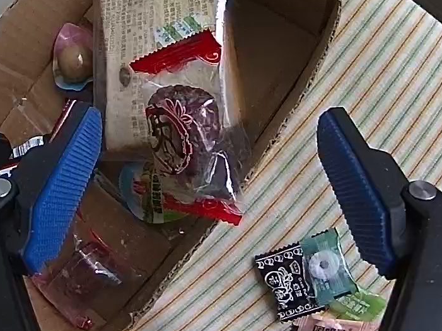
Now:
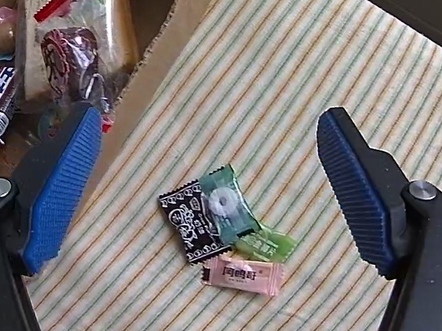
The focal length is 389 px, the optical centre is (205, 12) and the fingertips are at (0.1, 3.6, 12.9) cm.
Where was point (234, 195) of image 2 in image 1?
[336, 259]
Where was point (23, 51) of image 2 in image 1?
[104, 90]
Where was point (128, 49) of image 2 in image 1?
[239, 102]
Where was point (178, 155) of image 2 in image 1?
[280, 215]
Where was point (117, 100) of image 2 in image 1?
[236, 166]
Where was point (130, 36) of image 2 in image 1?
[238, 83]
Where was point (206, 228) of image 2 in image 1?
[304, 291]
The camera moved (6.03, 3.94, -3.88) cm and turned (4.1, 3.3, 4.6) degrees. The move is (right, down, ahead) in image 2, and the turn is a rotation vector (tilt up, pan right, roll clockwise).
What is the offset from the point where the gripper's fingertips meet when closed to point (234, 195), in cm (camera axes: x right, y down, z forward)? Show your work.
In image 1: (336, 259)
Lens distortion: too large to triangulate
Estimated depth ≈ 21.4 cm
Right of the camera ≈ 1.8 cm
Down from the camera ≈ 11.0 cm
Offset = (right, down, depth) - fingertips = (1.8, 11.0, 21.4) - (0.1, 3.6, 12.9) = (1.7, 7.4, 8.5) cm
Would closing now pinch that exact spot? no
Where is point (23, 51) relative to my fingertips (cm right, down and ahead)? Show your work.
In image 1: (104, 90)
Lens distortion: noticeable, but triangulation still works here
Without the rotation = (104, 90) rotated by (-4.1, -3.3, -4.6) degrees = (86, 130)
Shift in y = 130 - 51 = 79 px
Pixels from centre = 130 - 12 = 118 px
Depth = (focal length · move down - pixels from centre · move ahead) / shift = (389 · 3.94 - 118 · (-3.88)) / 79 = (1532.66 - (-457.84)) / 79 = 1990.5 / 79 = 25.2 cm
Right of the camera ≈ -12.8 cm
Down from the camera ≈ 2.7 cm
Offset = (right, down, depth) - fingertips = (-12.8, 2.7, 25.2) - (0.1, 3.6, 12.9) = (-12.9, -0.9, 12.3) cm
Would closing now pinch that exact spot? no
